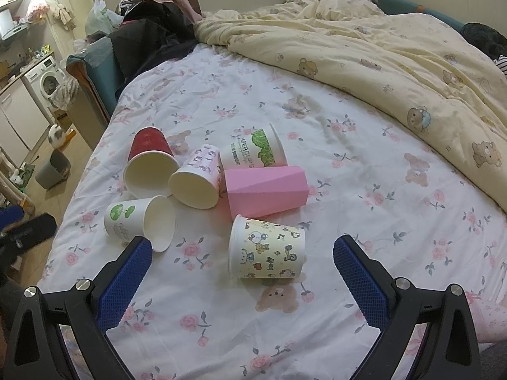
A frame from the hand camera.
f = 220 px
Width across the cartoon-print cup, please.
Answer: 0.072m
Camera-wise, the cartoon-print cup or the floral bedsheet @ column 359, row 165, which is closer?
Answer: the cartoon-print cup
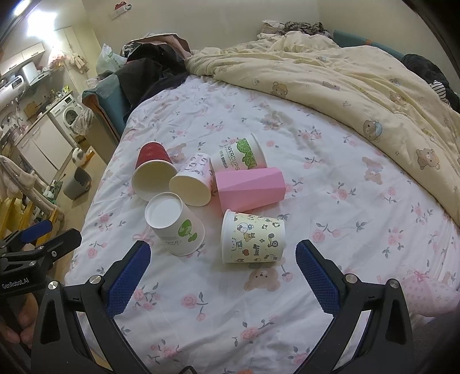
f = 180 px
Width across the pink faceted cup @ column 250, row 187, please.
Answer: 0.057m
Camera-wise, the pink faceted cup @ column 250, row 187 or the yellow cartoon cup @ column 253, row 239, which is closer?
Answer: the yellow cartoon cup
